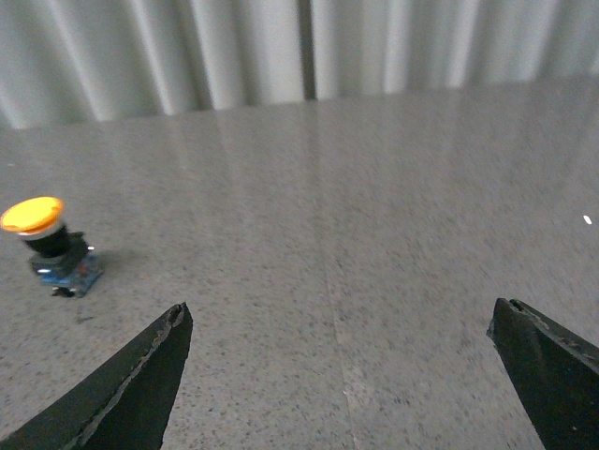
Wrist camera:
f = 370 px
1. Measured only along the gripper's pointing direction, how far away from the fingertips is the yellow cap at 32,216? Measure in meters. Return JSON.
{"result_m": 0.155}
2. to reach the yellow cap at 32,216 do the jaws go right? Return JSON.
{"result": false}
